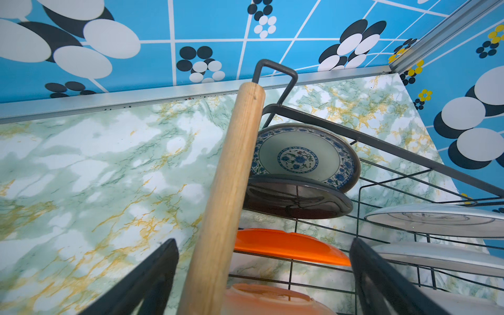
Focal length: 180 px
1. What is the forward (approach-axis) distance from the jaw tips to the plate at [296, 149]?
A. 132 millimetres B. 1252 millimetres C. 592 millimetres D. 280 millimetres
A. 132 millimetres
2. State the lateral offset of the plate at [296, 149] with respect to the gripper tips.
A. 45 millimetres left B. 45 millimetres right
B. 45 millimetres right
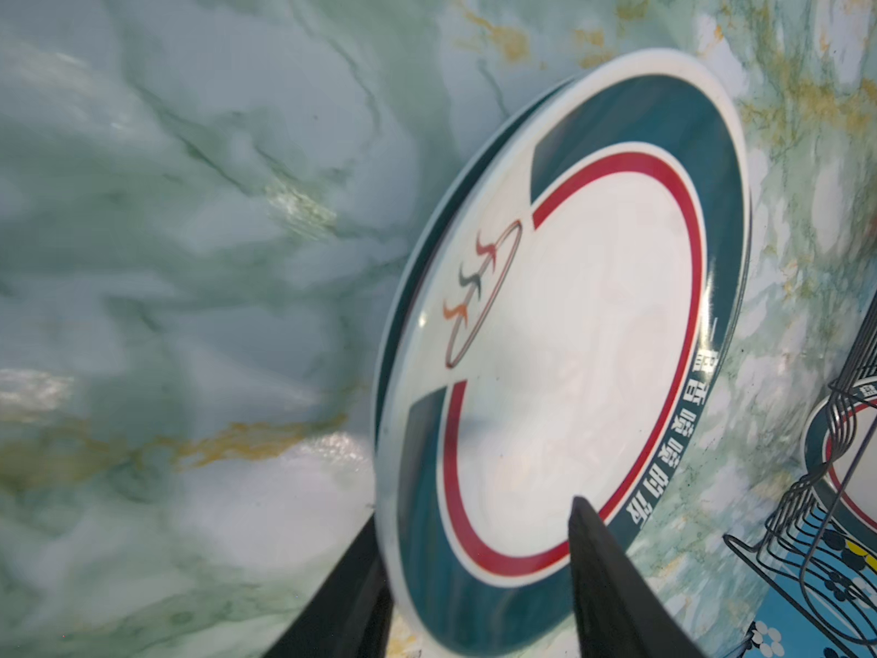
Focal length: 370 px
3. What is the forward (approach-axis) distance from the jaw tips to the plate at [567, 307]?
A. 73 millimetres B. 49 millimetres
B. 49 millimetres
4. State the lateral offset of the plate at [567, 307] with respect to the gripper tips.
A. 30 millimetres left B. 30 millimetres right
B. 30 millimetres right
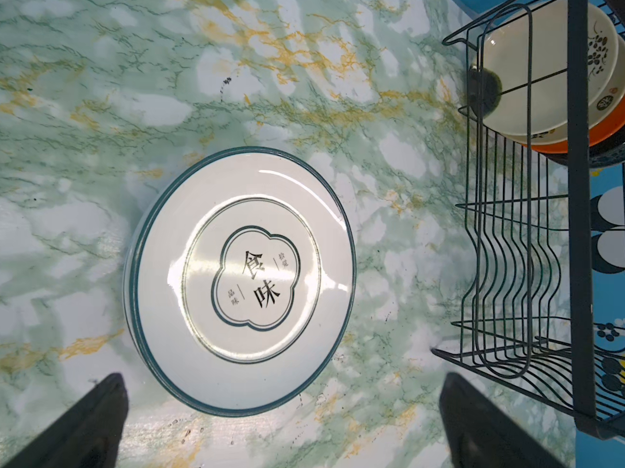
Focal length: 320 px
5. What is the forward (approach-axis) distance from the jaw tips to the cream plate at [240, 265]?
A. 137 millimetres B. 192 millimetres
A. 137 millimetres
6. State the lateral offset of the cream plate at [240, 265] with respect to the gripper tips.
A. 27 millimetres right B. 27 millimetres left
B. 27 millimetres left
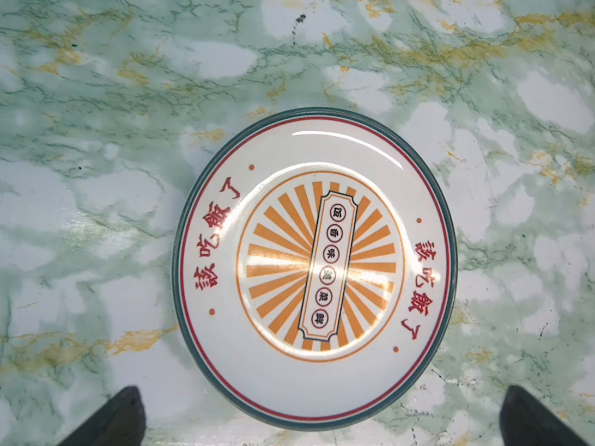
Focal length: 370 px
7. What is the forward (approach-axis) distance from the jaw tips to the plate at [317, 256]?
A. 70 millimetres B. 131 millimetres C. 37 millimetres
B. 131 millimetres
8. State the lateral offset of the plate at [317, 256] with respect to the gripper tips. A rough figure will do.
2 millimetres right
